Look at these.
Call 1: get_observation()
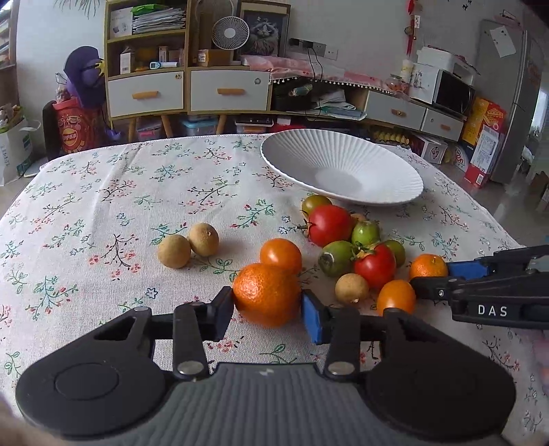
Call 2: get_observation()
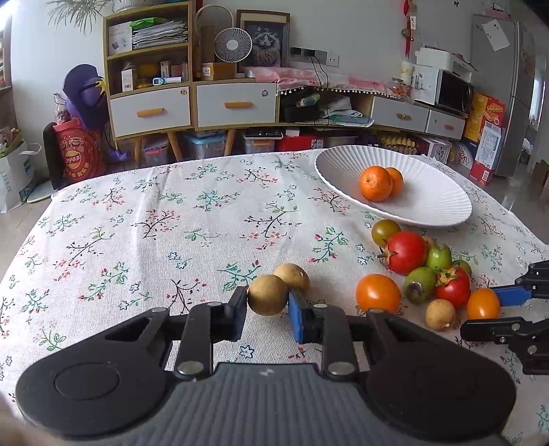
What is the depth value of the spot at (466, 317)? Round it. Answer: 16 centimeters
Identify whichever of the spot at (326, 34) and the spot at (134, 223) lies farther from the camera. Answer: The spot at (326, 34)
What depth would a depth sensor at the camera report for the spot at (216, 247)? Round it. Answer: 22 centimeters
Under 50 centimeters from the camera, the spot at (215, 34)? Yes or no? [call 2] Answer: No
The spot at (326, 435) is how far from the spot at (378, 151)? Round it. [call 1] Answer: 39 centimeters
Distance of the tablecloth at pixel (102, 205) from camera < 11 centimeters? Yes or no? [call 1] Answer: No
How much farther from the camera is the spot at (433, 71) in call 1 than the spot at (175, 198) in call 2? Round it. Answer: 80 centimeters
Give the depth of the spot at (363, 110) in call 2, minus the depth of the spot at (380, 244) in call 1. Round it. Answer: 104 centimeters
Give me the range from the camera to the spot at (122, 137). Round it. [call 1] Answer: 108 centimeters
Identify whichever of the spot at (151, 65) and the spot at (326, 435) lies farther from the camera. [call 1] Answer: The spot at (151, 65)
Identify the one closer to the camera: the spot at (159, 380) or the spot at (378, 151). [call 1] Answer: The spot at (159, 380)
